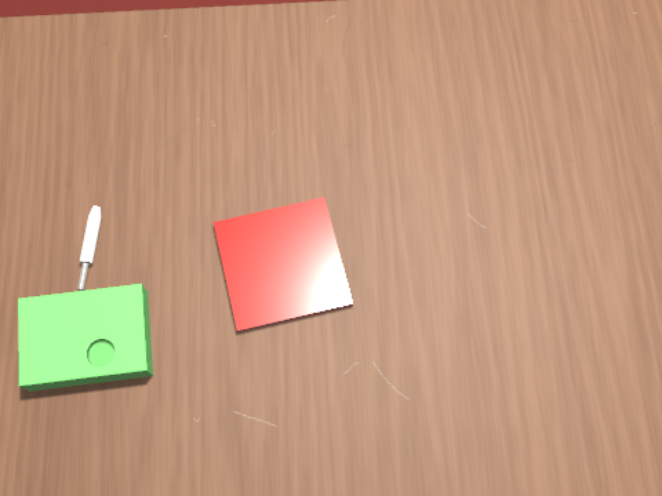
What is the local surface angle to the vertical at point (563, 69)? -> 90 deg
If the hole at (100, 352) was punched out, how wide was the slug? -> 0.017 meters
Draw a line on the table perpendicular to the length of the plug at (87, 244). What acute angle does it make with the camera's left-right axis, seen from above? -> 1 deg
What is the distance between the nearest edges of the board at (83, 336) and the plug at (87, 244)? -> 0.005 meters
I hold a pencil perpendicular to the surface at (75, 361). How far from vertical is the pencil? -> 0 deg
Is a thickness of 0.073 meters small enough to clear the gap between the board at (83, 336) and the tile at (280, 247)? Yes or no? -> no
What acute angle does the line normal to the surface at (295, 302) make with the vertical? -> 0 deg
